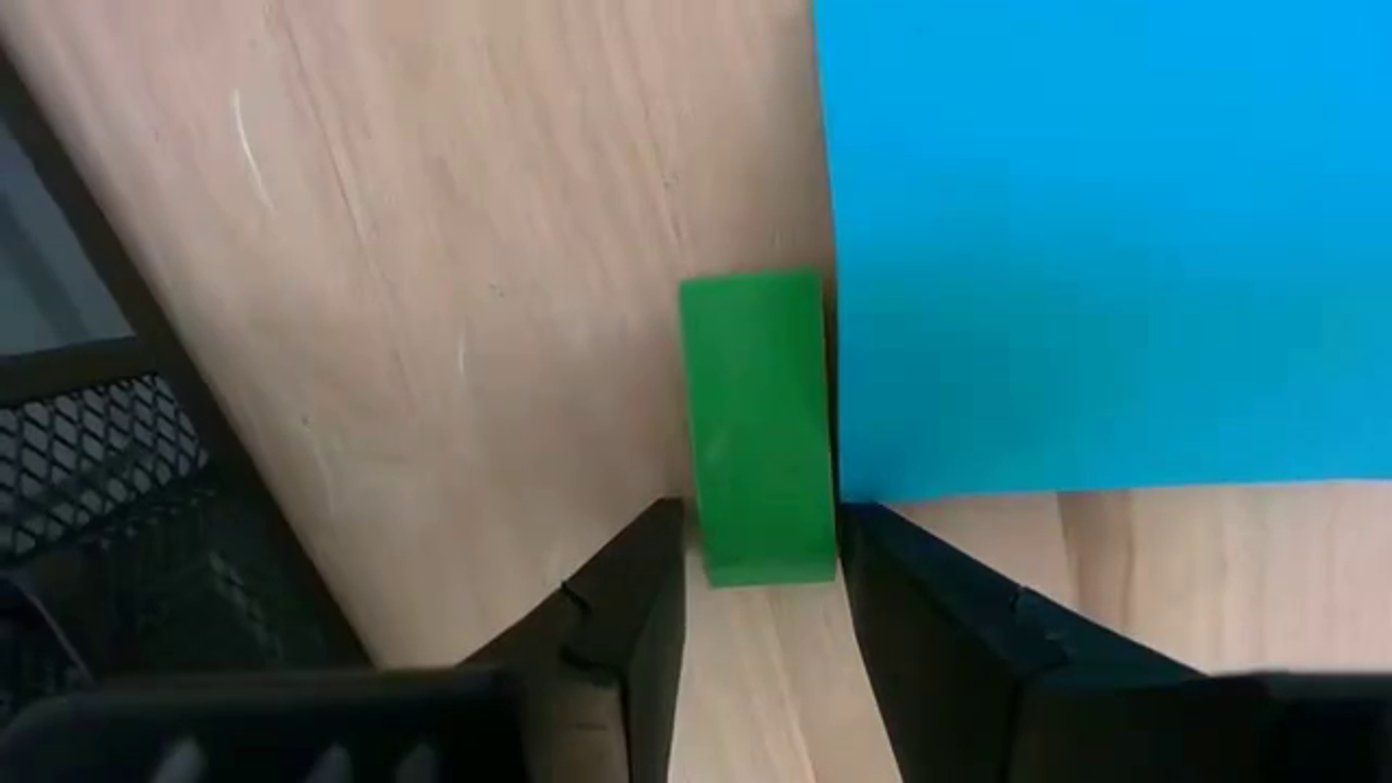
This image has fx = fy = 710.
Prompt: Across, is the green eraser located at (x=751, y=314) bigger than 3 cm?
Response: no

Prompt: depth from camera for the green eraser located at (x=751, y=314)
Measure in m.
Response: 0.095 m

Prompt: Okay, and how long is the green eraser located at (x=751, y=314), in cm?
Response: 4.4 cm

